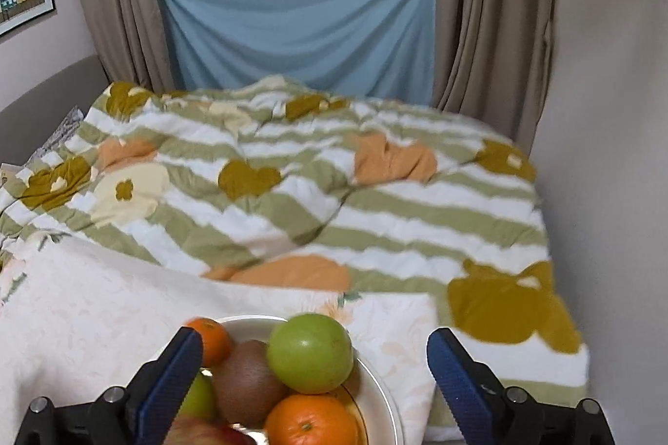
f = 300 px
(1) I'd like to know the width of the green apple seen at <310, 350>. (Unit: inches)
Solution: 2.1 in
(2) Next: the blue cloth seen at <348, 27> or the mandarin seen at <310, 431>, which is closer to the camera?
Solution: The mandarin
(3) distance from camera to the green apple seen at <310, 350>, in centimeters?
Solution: 16.7 cm
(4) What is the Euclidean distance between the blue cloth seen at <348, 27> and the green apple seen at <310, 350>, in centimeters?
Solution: 132.8 cm
